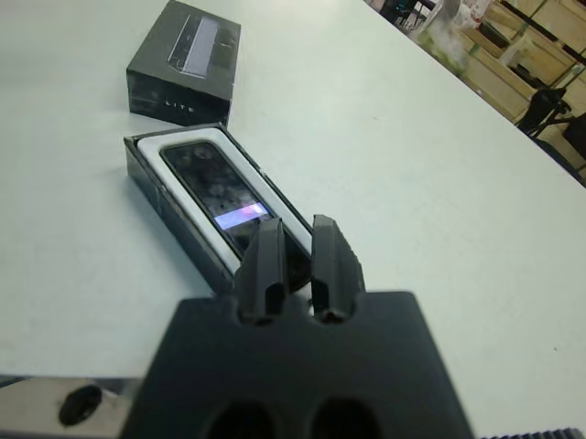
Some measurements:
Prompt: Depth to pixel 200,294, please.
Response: Close to 11.5 centimetres.

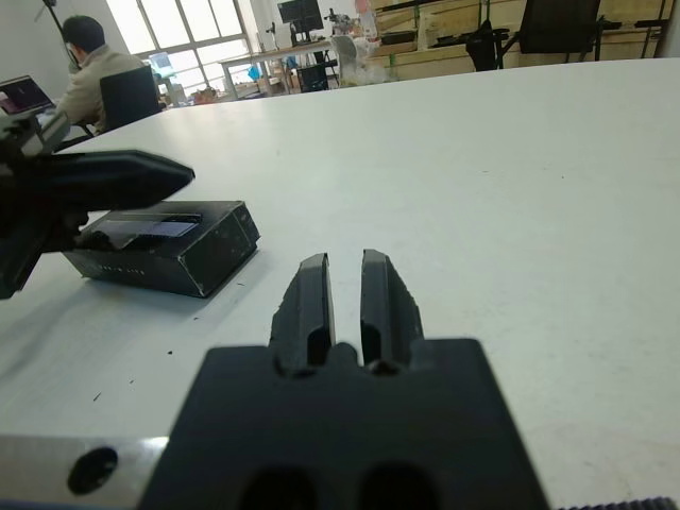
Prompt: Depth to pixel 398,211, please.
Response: Close to 20.9 centimetres.

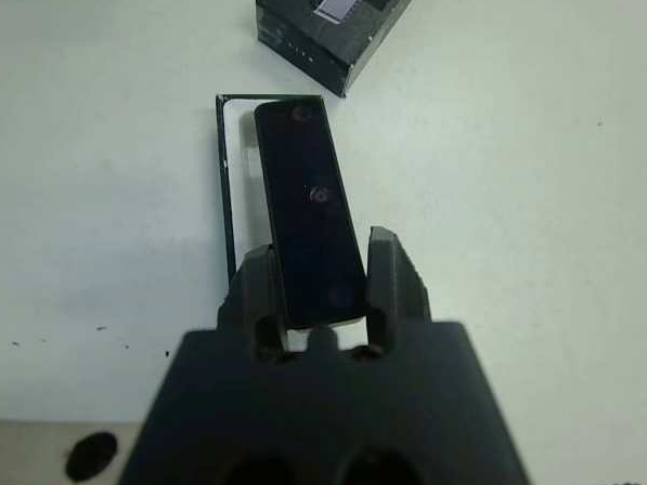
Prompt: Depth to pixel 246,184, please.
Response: Close to 14.6 centimetres.

